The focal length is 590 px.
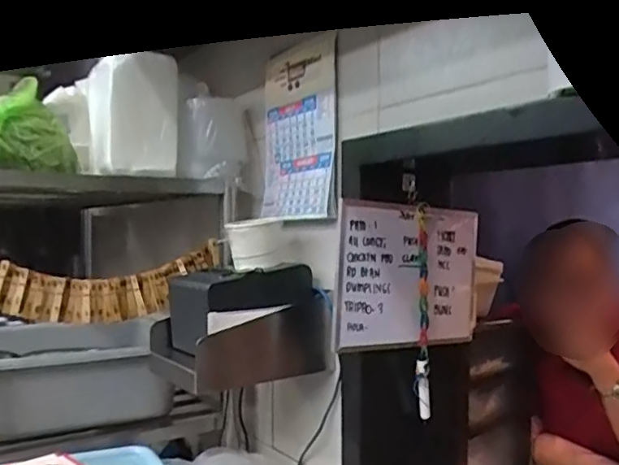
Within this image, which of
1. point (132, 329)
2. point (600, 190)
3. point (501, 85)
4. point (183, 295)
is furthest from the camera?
point (600, 190)

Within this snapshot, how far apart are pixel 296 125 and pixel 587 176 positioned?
99.0cm

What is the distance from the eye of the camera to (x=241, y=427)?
3.838ft

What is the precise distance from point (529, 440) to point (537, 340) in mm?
205

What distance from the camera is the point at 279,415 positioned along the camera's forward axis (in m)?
1.16

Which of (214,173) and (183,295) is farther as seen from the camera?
(214,173)

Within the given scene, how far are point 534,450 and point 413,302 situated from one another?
51.7cm

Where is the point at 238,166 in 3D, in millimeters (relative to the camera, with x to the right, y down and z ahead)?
(-138, -128, 1149)

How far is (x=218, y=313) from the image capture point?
2.829ft

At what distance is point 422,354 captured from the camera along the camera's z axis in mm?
948

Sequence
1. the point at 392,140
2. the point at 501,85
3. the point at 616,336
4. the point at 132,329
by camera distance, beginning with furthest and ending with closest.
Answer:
the point at 132,329, the point at 616,336, the point at 392,140, the point at 501,85

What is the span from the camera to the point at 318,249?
1.05 m

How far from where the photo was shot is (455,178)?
1.05 m

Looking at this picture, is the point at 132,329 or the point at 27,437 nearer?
the point at 27,437

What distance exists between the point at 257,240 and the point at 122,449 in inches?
16.29

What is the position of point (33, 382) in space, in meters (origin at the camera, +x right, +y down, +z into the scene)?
(-0.458, 0.249, 0.984)

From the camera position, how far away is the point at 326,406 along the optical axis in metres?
0.98

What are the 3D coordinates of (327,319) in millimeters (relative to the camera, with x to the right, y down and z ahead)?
(29, 139, 949)

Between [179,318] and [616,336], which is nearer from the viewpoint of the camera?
[179,318]

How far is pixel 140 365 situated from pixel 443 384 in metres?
0.53

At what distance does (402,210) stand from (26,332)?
0.78m

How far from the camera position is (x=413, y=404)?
984 millimetres

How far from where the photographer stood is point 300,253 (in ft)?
3.41
